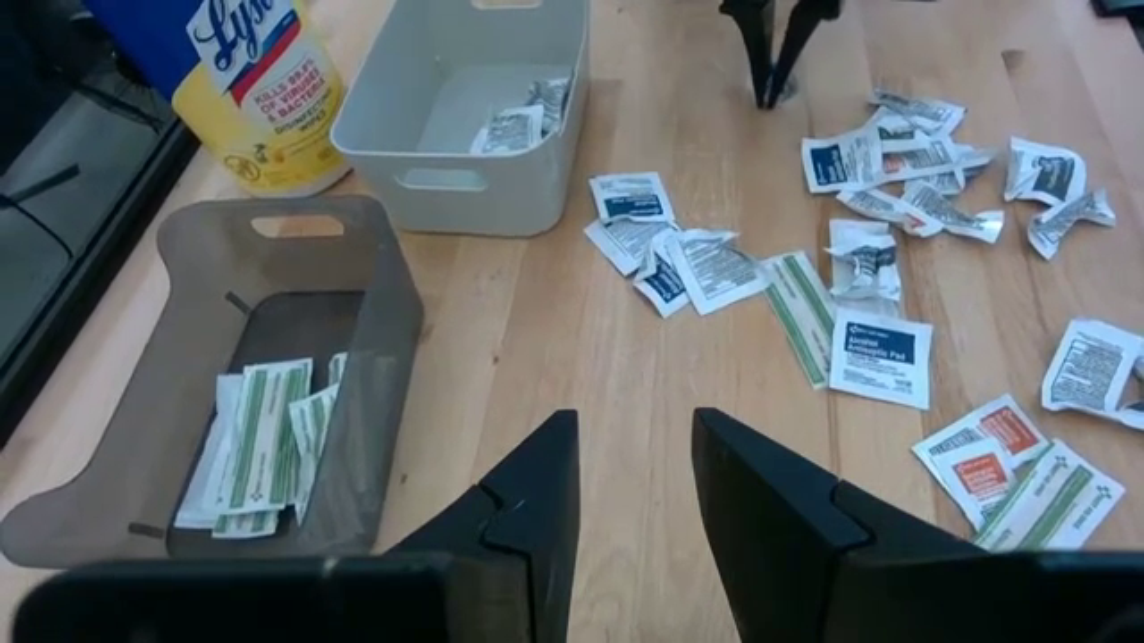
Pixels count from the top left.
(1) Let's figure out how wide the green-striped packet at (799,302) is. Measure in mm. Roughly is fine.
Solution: I'd put it at 32 mm.
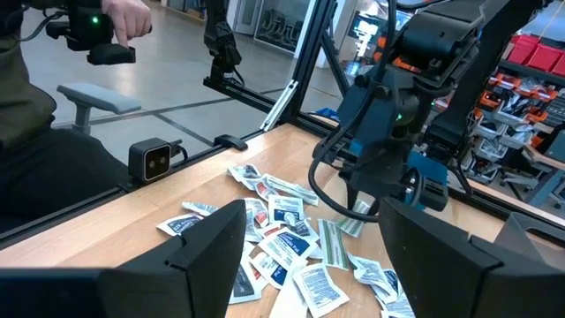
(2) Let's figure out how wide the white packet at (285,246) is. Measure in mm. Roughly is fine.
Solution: I'd put it at 52 mm.
